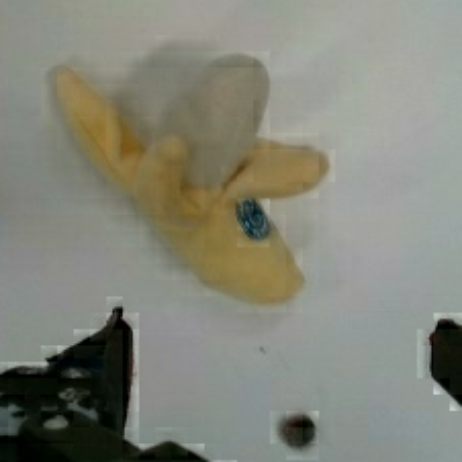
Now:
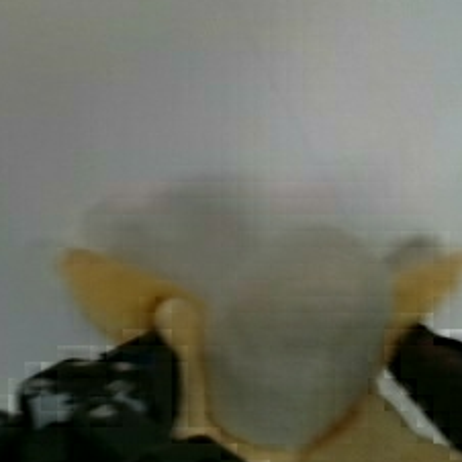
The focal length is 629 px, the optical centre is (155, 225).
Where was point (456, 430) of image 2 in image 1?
on the gripper
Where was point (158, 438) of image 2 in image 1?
on the gripper
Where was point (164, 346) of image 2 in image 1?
on the gripper
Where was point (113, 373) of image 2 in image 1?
on the gripper
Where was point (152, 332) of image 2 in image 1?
on the gripper
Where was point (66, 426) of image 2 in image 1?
on the gripper
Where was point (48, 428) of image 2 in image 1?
on the gripper
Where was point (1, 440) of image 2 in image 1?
on the gripper
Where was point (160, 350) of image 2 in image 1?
on the gripper
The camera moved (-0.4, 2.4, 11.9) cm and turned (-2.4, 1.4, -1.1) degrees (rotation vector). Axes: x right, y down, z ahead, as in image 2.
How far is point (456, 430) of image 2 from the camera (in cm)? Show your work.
Same point in image 1: it moves with the camera, so can't triangulate
Depth: about 14.7 cm
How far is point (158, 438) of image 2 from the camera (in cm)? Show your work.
Same point in image 1: it moves with the camera, so can't triangulate
Depth: about 9.1 cm
